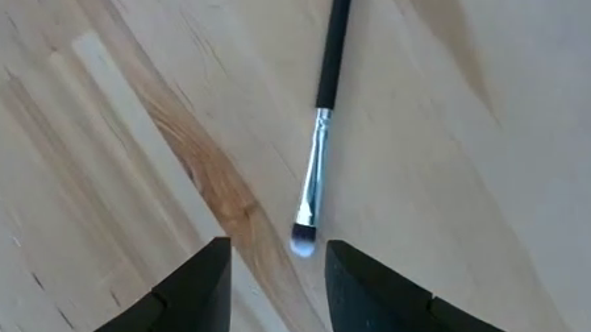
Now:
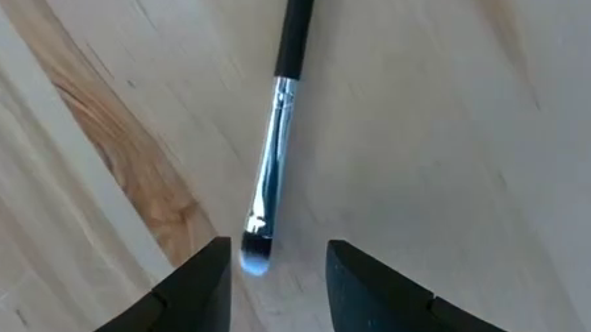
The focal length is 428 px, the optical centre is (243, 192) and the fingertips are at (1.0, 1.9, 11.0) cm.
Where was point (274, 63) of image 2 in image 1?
[315, 99]
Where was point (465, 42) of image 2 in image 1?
[450, 86]
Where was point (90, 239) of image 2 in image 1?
[173, 232]
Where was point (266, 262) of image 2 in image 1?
[312, 246]
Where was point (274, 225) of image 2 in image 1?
[317, 218]
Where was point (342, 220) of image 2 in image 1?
[368, 218]
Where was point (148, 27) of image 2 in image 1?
[222, 73]
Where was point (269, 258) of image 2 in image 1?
[314, 243]
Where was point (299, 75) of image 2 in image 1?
[333, 107]
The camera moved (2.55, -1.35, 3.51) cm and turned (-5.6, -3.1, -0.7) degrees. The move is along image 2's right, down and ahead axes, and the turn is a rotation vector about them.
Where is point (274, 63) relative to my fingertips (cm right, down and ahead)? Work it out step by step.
Match in image 1: (315, 99)
Lens distortion: small
With the camera's turn undone = (315, 99) rotated by (5.6, 3.1, 0.7) degrees = (343, 54)
Disparity in x = 343 - 274 = 69 px
Pixels from centre = 343 - 243 = 100 px
Depth = (focal length * move right - pixels from centre * move ahead) / disparity = (428 * 2.55 - 100 * 3.51) / 69 = (1091.4 - 351) / 69 = 740.4 / 69 = 10.7 cm
Right of the camera = (x - centre x) * depth / focal length = (274 - 243) * 10.7 / 428 = 0.8 cm
Down from the camera = (y - centre y) * depth / focal length = (63 - 192) * 10.7 / 428 = -3.2 cm
From the fingertips = (right, down, depth) - fingertips = (0.8, -3.2, 10.7) - (1.0, 1.9, 11.0) = (-0.2, -5.1, -0.3) cm
Would the fingertips close on that exact spot? no
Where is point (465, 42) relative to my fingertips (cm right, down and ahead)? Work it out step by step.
Match in image 1: (450, 86)
Lens distortion: small
With the camera's turn undone = (450, 86) rotated by (5.6, 3.1, 0.7) degrees = (488, 39)
Disparity in x = 488 - 465 = 23 px
Pixels from centre = 488 - 243 = 245 px
Depth = (focal length * move right - pixels from centre * move ahead) / disparity = (428 * 2.55 - 245 * 3.51) / 23 = (1091.4 - 859.95) / 23 = 231.45 / 23 = 10.1 cm
Right of the camera = (x - centre x) * depth / focal length = (465 - 243) * 10.1 / 428 = 5.2 cm
Down from the camera = (y - centre y) * depth / focal length = (42 - 192) * 10.1 / 428 = -3.5 cm
From the fingertips = (right, down, depth) - fingertips = (5.2, -3.5, 10.1) - (1.0, 1.9, 11.0) = (4.2, -5.4, -0.9) cm
Would the fingertips close on that exact spot? no
